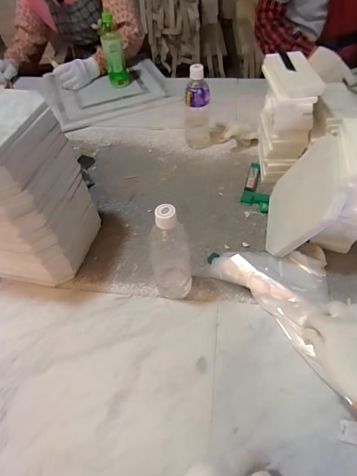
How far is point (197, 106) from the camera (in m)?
0.794
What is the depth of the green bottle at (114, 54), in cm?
103.3
